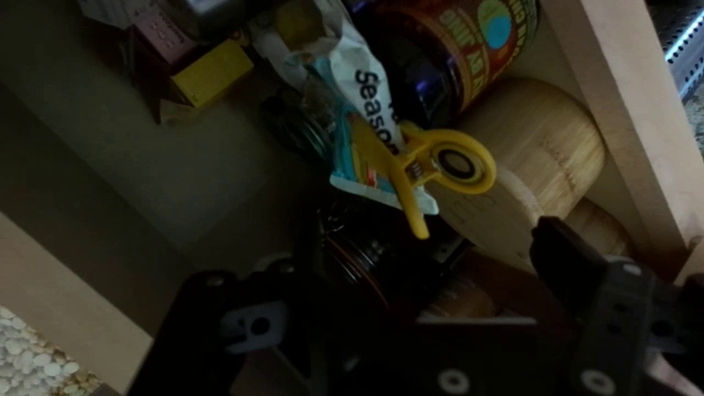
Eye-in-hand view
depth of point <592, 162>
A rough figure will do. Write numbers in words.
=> Twenty-three centimetres
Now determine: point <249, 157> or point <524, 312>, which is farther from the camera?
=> Point <249, 157>
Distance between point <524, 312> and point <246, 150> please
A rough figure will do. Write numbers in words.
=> Thirty centimetres
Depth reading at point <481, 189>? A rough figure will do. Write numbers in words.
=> Seventeen centimetres
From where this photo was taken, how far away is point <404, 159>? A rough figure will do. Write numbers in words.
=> Seventeen centimetres
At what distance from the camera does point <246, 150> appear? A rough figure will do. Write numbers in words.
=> Forty-two centimetres
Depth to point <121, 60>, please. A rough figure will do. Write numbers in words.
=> Thirty-six centimetres
